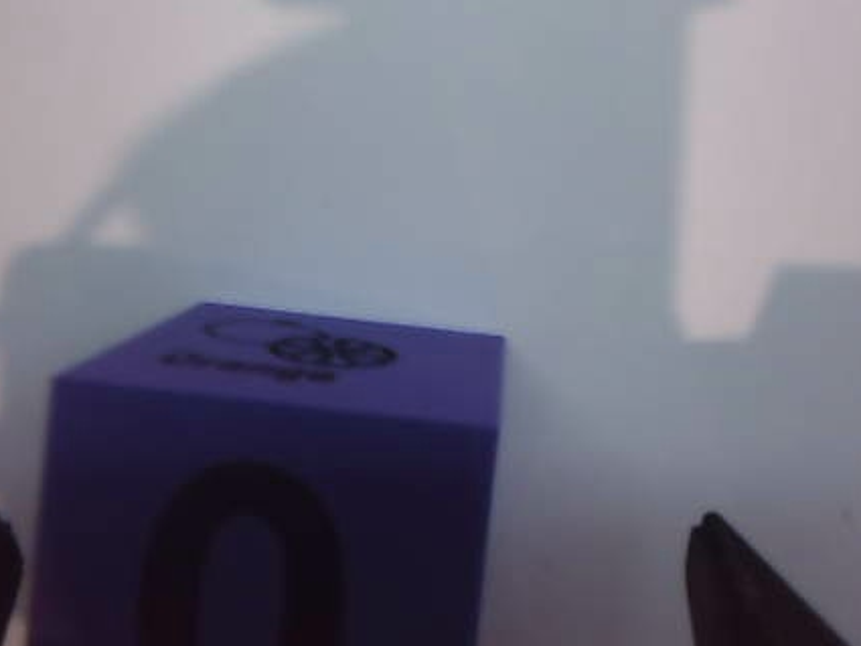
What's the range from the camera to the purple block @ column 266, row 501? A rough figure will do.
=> 10 cm
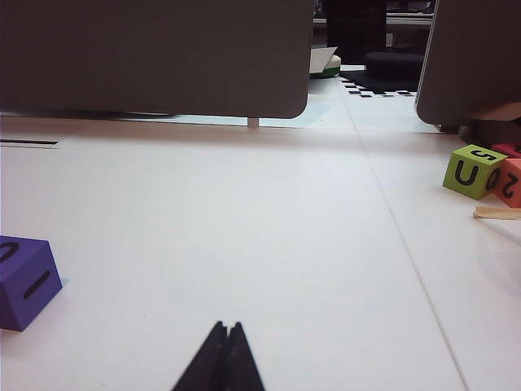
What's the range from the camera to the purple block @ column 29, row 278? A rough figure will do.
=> 29 cm
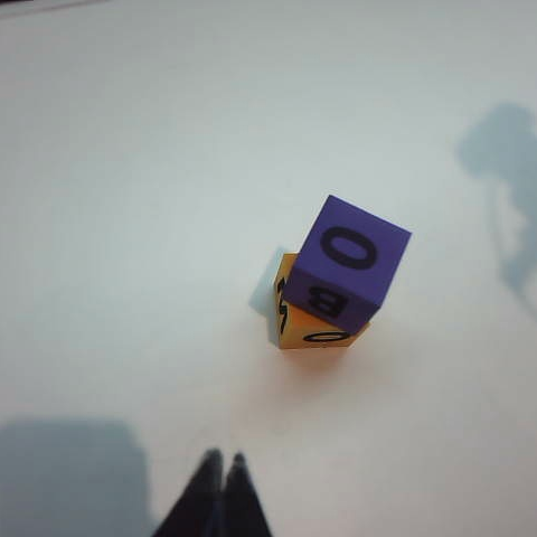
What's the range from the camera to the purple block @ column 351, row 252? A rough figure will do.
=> 28 cm
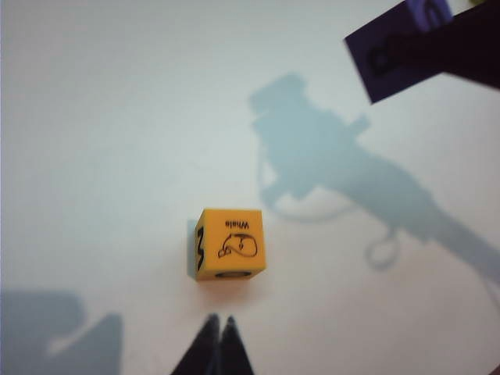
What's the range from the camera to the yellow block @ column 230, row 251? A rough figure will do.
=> 29 cm
